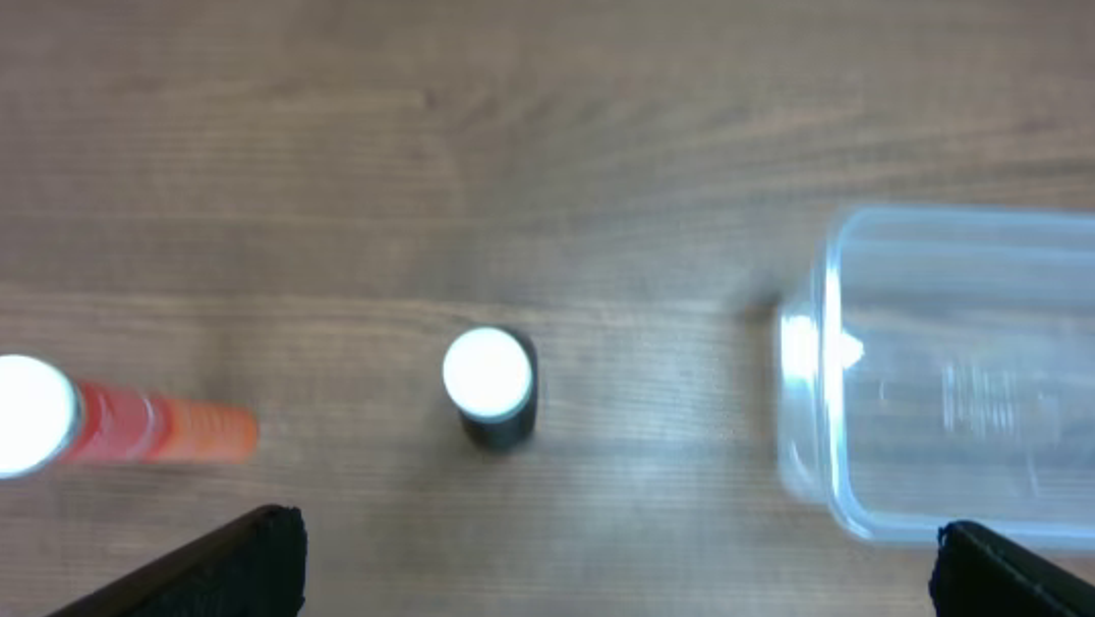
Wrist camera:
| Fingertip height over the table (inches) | 9.5 |
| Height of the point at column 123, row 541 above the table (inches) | 0.0 |
